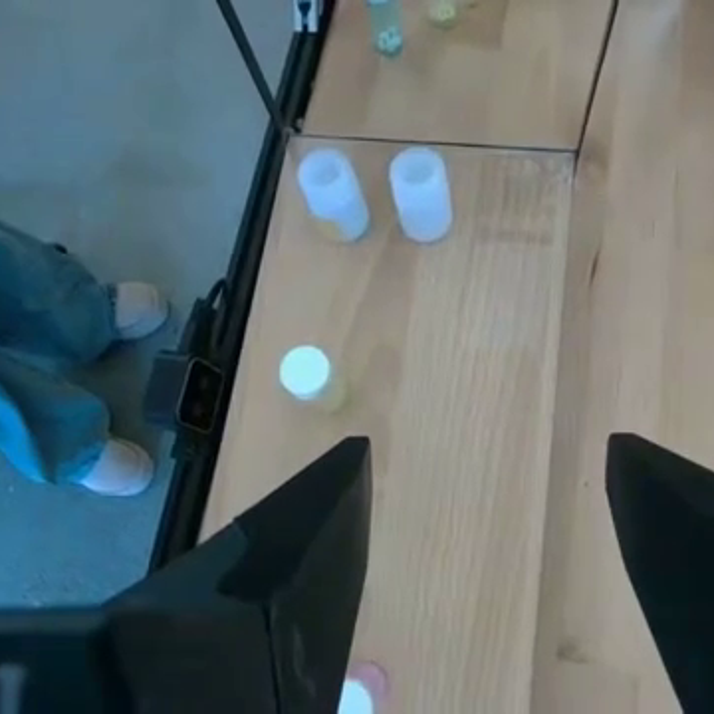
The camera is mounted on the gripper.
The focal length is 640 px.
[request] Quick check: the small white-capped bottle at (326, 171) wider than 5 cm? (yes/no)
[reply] No
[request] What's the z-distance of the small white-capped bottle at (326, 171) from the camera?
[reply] 36.6 cm
